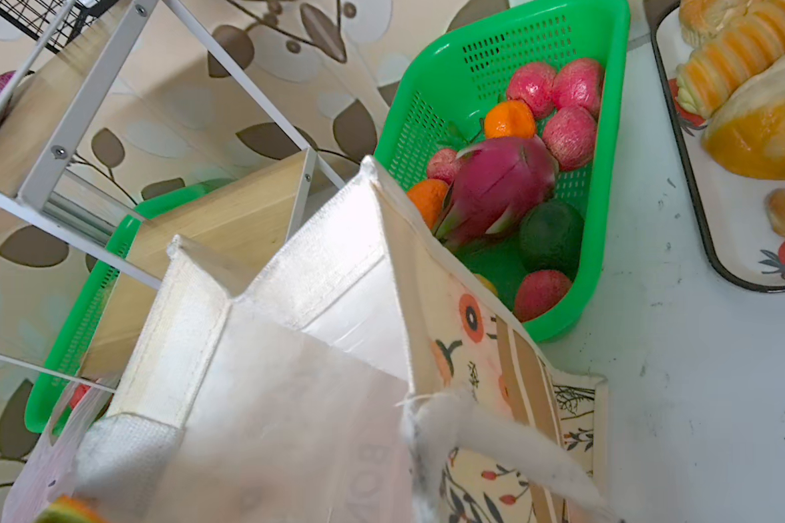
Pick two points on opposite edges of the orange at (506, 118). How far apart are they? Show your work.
Actual span ≈ 5.3 cm
Edge pixels: (484, 119), (533, 118)
Span in the image = √((533 − 484)² + (119 − 118)²) = 49 px
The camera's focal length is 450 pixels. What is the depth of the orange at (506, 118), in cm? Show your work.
Depth = focal length × actual span ÷ span in the image = 450 × 5.3 ÷ 49 = 48.7 cm
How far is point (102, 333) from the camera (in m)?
0.507
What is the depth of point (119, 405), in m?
0.204
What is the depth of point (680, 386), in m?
0.354
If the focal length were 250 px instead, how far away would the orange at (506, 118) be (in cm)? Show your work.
Depth = focal length × actual span ÷ span in the image = 250 × 5.3 ÷ 49 = 27.0 cm
